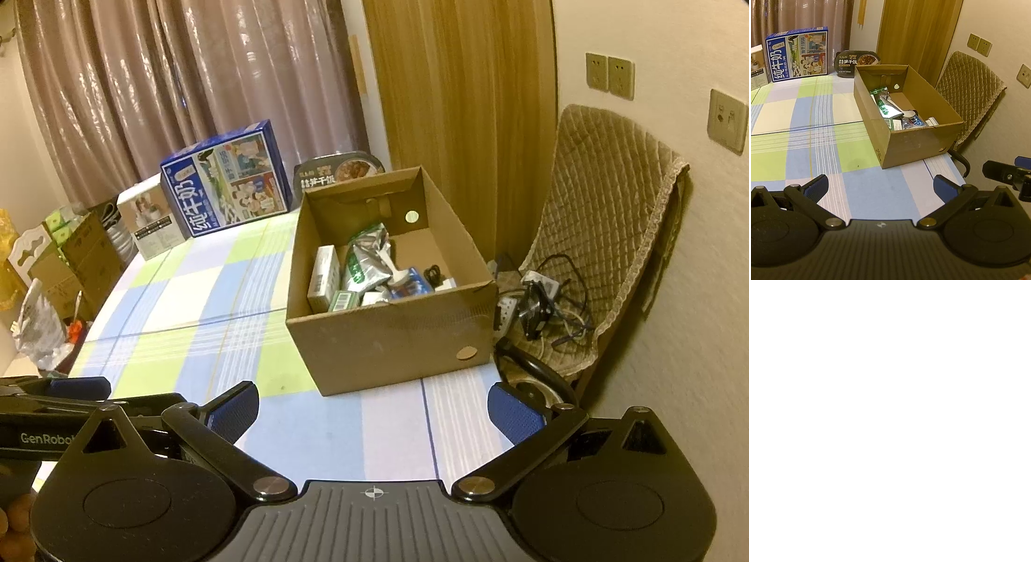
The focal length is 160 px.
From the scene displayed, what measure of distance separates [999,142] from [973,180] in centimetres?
34.3

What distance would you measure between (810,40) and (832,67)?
0.747 ft

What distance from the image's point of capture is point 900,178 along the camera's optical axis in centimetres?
40.0

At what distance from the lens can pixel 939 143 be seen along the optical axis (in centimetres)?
41.3

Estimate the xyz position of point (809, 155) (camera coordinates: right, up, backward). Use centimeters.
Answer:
(-21.5, -4.3, -39.0)

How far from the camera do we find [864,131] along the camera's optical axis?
1.598 ft

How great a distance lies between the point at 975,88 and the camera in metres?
0.759

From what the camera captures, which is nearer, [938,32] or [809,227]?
[809,227]

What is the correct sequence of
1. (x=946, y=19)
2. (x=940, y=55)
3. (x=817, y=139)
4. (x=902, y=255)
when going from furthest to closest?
(x=940, y=55) > (x=946, y=19) > (x=817, y=139) > (x=902, y=255)

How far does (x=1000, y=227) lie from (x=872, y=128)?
0.392 m

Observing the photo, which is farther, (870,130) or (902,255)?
(870,130)

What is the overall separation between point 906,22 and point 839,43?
2.998ft

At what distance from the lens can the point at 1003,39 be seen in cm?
55.0

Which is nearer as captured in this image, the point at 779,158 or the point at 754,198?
the point at 754,198

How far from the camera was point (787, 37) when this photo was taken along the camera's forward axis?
1.512 feet

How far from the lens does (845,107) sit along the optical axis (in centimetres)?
54.8

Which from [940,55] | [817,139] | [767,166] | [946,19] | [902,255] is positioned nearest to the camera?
[902,255]

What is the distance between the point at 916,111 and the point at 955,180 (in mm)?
273

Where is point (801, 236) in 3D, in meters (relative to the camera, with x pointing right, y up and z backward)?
(-0.033, -0.037, -0.046)

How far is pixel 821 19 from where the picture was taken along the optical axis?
3.534 feet

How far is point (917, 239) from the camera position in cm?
5.2

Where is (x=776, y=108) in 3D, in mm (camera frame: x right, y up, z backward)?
(-420, 118, -481)

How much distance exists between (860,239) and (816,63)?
29.63 inches
